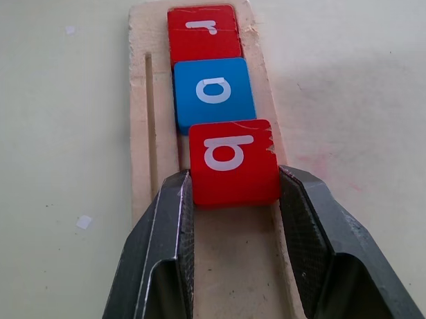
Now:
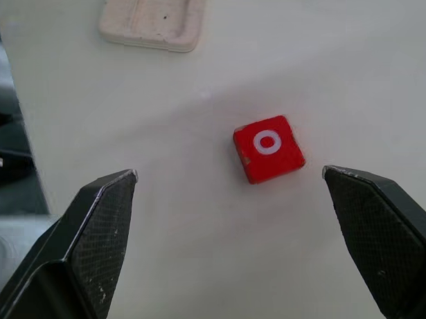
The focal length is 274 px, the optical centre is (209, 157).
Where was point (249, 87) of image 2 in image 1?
out of view
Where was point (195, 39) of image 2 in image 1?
out of view
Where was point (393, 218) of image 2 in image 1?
on the gripper
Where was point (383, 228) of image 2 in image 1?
on the gripper
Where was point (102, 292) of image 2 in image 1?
on the gripper
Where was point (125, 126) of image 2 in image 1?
out of view
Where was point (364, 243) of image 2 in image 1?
on the gripper
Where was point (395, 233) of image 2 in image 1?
on the gripper
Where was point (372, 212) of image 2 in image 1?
on the gripper
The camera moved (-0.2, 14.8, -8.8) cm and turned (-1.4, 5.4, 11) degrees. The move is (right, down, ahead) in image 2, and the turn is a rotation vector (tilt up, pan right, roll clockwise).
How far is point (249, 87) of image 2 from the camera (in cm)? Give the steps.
Match in image 1: out of view, so can't triangulate
Depth by eye ≈ 16.1 cm
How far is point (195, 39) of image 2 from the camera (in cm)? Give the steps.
Match in image 1: out of view, so can't triangulate
Depth by eye ≈ 17.2 cm
